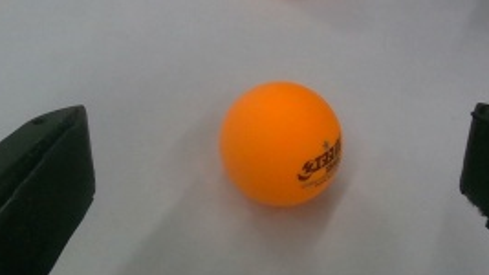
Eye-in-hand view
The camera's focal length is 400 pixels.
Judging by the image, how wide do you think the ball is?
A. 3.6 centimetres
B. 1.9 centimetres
A.
